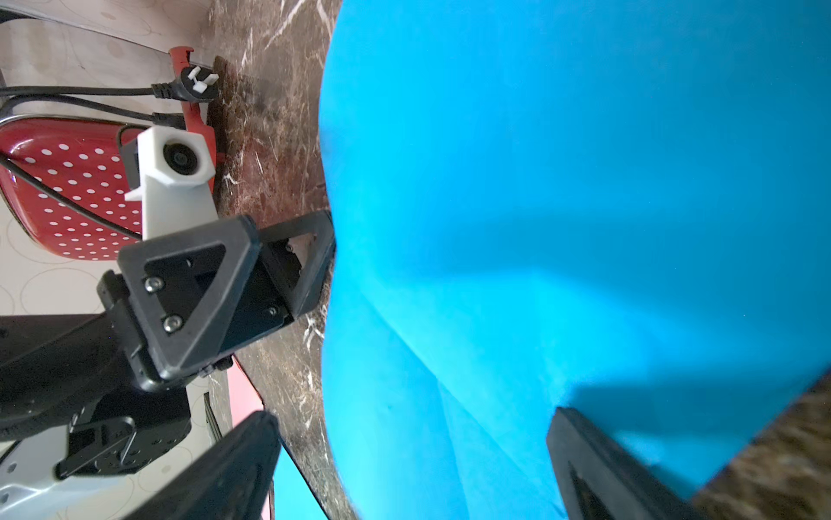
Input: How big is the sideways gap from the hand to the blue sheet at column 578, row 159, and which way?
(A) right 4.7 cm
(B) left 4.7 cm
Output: (A) right 4.7 cm
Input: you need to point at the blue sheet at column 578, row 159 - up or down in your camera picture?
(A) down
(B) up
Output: (B) up
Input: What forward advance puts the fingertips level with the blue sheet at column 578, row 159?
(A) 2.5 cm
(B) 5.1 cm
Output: (A) 2.5 cm
